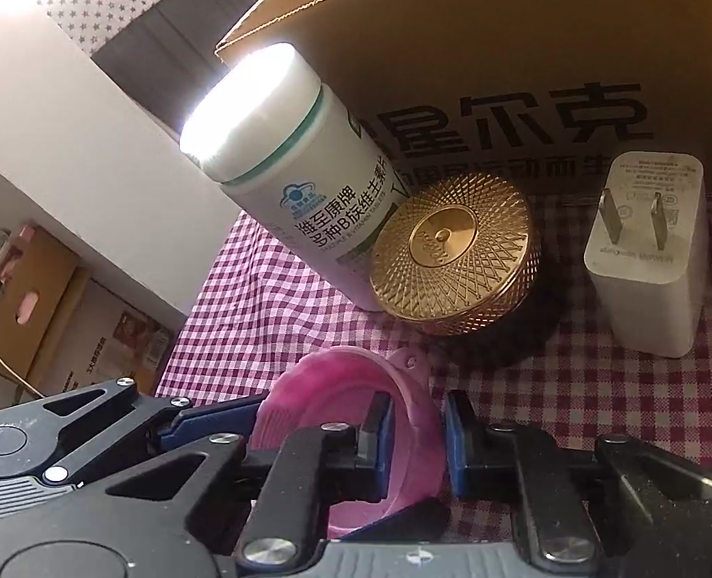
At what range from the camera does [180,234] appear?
943 mm

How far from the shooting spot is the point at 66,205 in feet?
2.514

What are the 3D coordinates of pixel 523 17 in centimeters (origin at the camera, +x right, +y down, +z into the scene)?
(4.7, -8.0, 12.8)

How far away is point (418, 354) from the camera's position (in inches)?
7.22

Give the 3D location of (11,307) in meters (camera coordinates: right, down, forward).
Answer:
(-0.646, 0.037, 0.798)

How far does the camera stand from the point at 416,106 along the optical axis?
0.184 metres

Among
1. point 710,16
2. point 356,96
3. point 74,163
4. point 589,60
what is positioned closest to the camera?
point 710,16

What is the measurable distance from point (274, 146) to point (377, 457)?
8.8 cm

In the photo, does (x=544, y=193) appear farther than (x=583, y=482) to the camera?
Yes

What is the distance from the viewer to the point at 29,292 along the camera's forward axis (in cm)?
82.3

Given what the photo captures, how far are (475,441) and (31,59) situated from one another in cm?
92.8

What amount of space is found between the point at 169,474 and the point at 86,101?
35.75 inches

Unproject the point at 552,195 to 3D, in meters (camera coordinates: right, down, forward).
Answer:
(0.078, -0.038, 0.192)

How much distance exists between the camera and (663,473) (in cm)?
6.9

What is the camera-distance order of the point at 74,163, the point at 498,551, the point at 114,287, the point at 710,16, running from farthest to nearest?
the point at 114,287
the point at 74,163
the point at 710,16
the point at 498,551

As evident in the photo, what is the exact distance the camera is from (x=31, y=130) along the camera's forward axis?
2.296 ft

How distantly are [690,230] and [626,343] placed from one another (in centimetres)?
4.7

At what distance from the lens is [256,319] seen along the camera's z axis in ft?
0.834

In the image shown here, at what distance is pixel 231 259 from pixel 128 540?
252 millimetres

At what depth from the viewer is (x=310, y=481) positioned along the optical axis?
0.075 meters

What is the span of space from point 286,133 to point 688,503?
127 millimetres

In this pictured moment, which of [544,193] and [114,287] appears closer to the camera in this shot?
[544,193]

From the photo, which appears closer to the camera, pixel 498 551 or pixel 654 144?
pixel 498 551
